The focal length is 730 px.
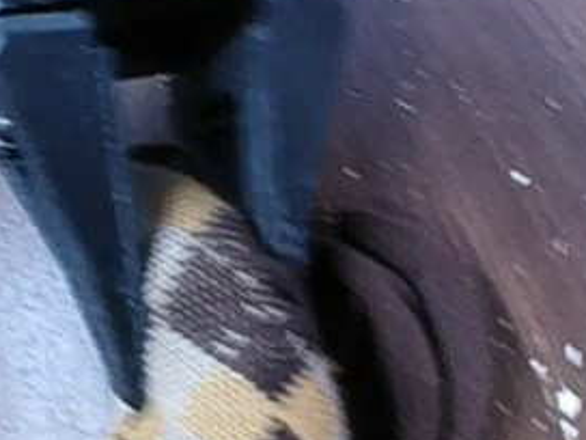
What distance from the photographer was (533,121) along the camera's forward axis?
0.20 metres

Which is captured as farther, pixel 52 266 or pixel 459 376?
pixel 52 266

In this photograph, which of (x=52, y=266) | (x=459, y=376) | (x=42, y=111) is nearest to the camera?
(x=42, y=111)

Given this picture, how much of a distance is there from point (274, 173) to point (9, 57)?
0.181ft

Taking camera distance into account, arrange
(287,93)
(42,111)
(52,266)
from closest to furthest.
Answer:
(42,111)
(287,93)
(52,266)

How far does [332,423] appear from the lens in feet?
0.41

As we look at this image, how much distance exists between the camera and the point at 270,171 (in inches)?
5.57

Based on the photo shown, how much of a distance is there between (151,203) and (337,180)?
0.232 feet

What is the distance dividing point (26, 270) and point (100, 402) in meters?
0.04

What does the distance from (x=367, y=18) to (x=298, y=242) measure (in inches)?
4.05

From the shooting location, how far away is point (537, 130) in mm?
196

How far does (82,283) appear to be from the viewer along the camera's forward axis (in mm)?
129

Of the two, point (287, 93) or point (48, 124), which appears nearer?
point (48, 124)

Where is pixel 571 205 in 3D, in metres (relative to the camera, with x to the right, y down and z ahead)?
(0.074, -0.003, 0.185)

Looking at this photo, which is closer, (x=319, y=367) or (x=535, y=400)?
(x=319, y=367)

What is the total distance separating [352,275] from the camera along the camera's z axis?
16.3 centimetres

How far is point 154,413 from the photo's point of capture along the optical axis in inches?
4.95

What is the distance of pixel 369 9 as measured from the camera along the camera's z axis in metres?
0.22

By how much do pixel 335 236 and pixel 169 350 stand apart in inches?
2.40

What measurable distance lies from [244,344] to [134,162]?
43mm

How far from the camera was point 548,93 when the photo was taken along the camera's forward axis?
20.1 cm

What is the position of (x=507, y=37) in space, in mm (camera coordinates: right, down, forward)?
(66, -54, 212)

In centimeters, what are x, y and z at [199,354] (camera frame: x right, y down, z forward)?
(-1.6, 2.4, 12.5)
